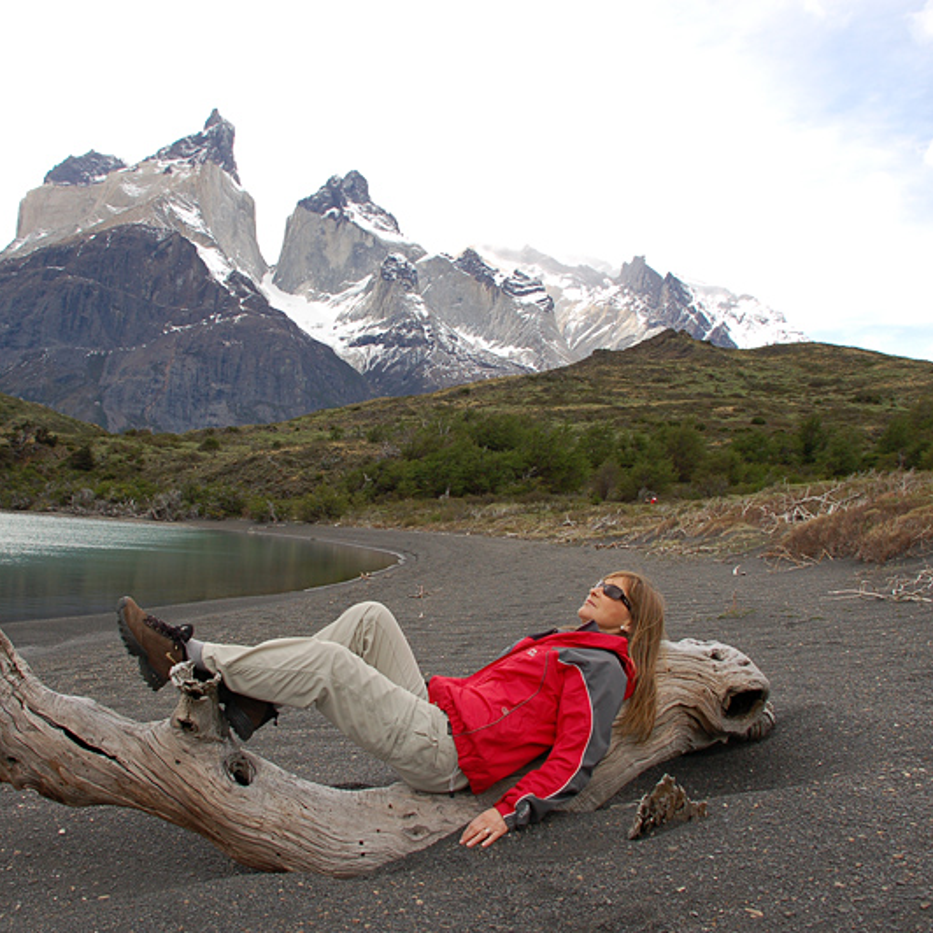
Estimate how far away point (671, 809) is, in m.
2.87
